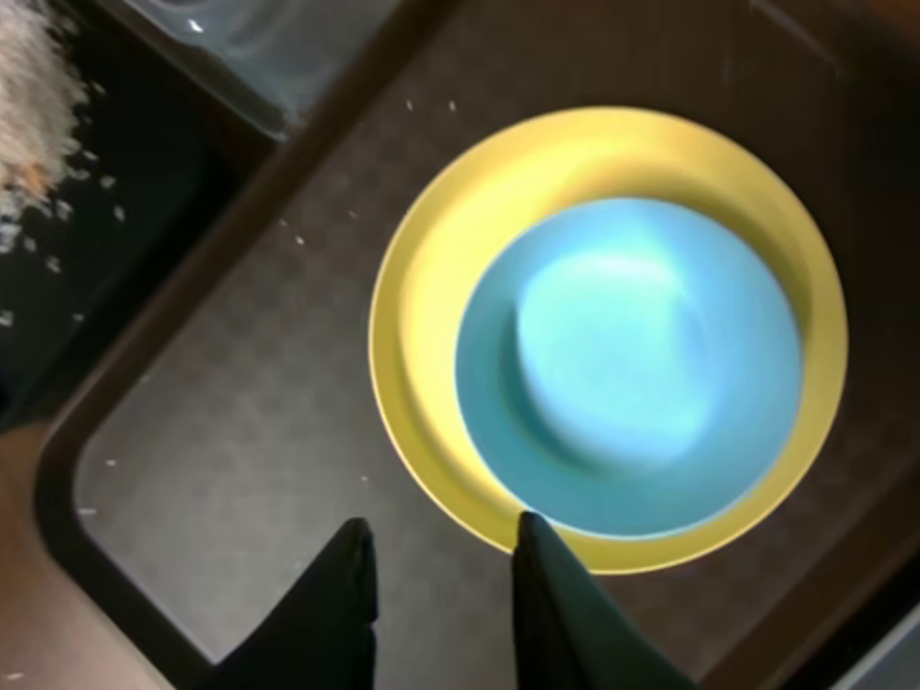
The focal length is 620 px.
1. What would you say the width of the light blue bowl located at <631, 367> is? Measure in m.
About 0.125 m
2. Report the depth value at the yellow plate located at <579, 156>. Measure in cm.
About 25.4 cm
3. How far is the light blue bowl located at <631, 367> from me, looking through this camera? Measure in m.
About 0.254 m
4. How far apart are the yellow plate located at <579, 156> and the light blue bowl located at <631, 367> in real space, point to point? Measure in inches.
About 3.5 in
